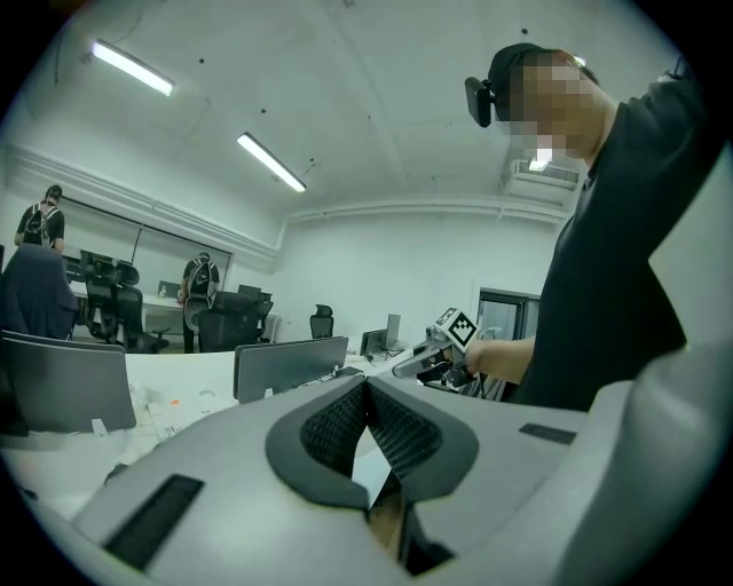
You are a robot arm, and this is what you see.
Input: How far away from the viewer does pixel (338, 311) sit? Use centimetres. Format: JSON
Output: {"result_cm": 296.7}
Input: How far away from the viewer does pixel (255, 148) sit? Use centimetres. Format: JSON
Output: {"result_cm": 154.9}
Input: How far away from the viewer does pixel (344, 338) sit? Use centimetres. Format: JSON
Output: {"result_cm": 121.0}
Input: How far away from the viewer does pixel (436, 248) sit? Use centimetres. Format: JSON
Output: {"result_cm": 247.2}
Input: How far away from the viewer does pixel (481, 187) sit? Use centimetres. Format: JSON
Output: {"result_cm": 222.9}
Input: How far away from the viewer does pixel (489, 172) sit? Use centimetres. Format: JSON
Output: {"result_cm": 194.6}
